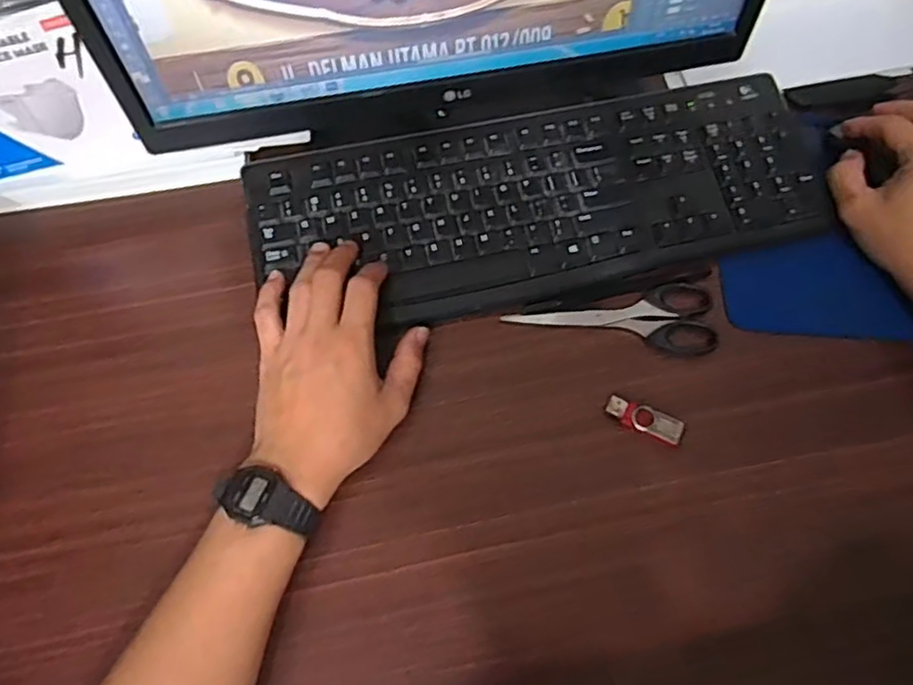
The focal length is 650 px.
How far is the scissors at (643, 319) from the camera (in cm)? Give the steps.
Edge pixels: (502, 322), (704, 322)
True span across the view ≈ 14.9 cm
Apparent span = 704 − 502 = 202 px
Depth = focal length × true span ÷ apparent span = 650 × 14.9 ÷ 202 = 47.9 cm
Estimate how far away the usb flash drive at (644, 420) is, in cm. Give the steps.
Edge pixels: (606, 402), (683, 435)
True span across the view ≈ 5.7 cm
Apparent span = √((683 − 606)² + (435 − 402)²) = 84 px
Depth = focal length × true span ÷ apparent span = 650 × 5.7 ÷ 84 = 44.1 cm
